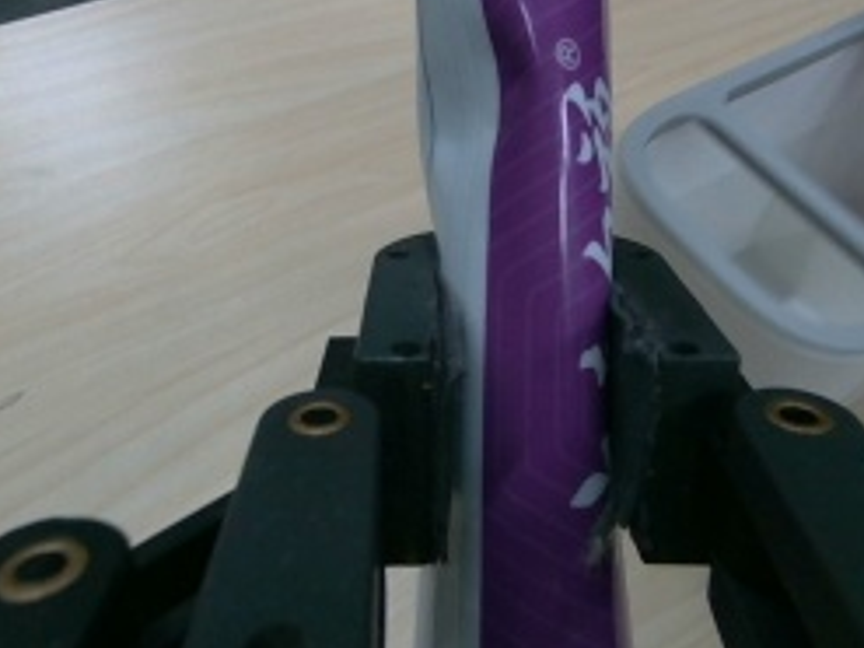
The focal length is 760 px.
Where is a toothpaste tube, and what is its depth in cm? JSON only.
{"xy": [533, 257], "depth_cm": 8.5}
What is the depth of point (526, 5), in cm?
8.4
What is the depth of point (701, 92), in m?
0.20
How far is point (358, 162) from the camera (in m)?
0.32
